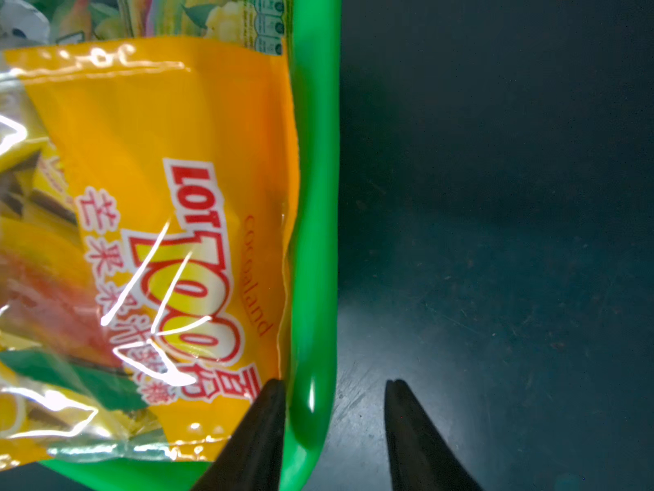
Tell me the distance from the viewpoint to the yellow-orange bag at pixel (166, 127).
3.1 in
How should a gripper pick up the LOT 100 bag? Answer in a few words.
Pinch it gently by an edge.
I'd like to know which is nearer the camera: the spot at (150, 359) or the spot at (186, 94).
the spot at (186, 94)
Depth reading at the spot at (552, 78)?
6.0 in
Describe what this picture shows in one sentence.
A shiny orange-yellow LOT 100 candy bag lies with other packaging in a green tray on a dark surface, with two dark gripper fingers at the bottom edge.
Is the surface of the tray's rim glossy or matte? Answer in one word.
Glossy
